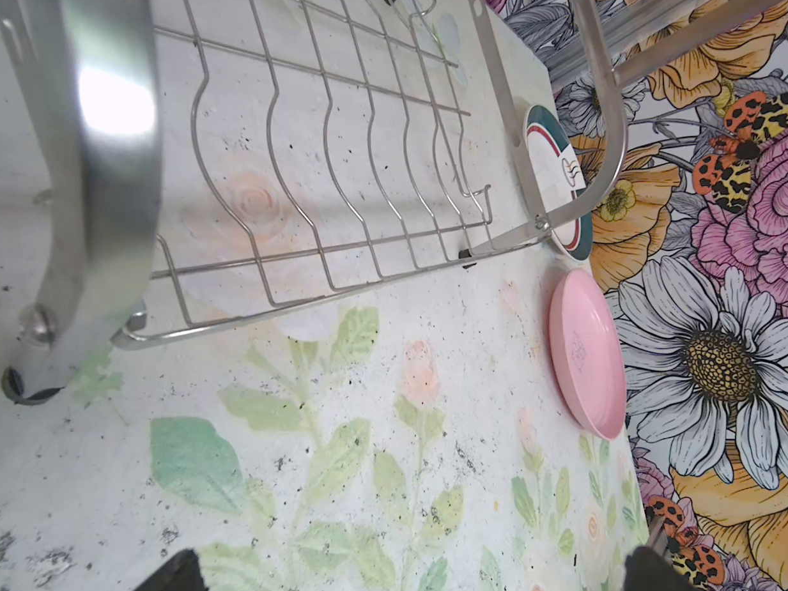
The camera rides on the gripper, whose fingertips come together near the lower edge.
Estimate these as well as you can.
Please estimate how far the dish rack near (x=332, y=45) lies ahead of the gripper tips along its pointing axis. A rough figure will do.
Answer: 30 cm.
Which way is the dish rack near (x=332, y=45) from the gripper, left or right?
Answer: Left.
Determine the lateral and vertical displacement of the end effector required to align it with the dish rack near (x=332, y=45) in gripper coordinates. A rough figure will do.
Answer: Left 6 cm / up 12 cm.
